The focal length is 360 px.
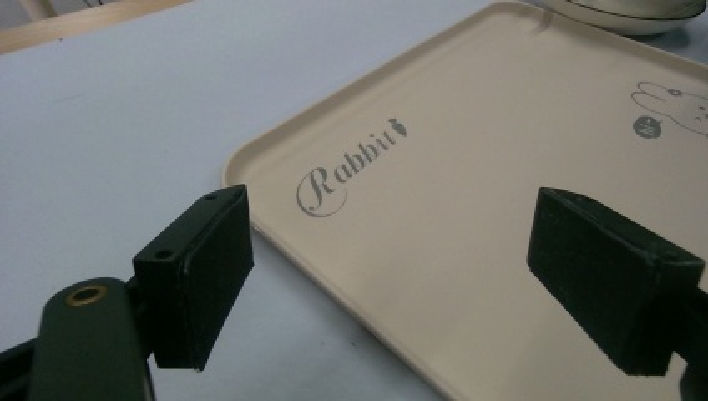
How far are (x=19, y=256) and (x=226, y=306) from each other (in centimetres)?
17.1

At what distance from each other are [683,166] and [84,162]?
1.301 ft

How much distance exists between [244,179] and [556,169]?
201 mm

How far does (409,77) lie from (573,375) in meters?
0.23

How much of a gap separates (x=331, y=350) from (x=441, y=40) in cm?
28.9

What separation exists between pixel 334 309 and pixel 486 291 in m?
0.08

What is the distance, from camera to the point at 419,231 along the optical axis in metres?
0.20

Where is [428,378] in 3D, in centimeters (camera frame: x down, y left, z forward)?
(7.3, -3.0, 14.8)

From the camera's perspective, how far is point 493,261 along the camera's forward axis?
191 millimetres

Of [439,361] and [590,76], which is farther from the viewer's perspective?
[590,76]

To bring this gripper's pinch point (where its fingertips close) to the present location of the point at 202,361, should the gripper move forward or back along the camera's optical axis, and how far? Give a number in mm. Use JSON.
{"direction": "back", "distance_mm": 42}

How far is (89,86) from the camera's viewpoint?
0.900 feet

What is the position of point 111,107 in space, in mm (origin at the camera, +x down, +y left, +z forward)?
(-67, 175, 258)

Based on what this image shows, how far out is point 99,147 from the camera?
233 millimetres

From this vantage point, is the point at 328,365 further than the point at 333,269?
No

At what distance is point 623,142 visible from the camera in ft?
0.86

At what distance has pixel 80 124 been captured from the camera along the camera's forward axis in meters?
0.25

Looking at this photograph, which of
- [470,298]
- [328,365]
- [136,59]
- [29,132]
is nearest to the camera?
[328,365]

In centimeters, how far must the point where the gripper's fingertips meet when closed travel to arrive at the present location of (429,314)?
7.8

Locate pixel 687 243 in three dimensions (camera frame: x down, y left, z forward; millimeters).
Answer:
(24, -191, 207)

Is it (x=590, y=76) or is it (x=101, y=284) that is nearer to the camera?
(x=101, y=284)

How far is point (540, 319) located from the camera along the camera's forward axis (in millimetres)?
172

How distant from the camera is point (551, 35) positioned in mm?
359

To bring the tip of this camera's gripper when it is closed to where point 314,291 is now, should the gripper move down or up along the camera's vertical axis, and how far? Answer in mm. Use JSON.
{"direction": "down", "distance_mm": 37}

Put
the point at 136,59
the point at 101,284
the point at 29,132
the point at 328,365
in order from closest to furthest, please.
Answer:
the point at 101,284, the point at 328,365, the point at 29,132, the point at 136,59

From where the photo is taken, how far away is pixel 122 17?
377 millimetres

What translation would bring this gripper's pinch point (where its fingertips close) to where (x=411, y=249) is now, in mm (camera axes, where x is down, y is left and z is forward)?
(18, -21, 79)
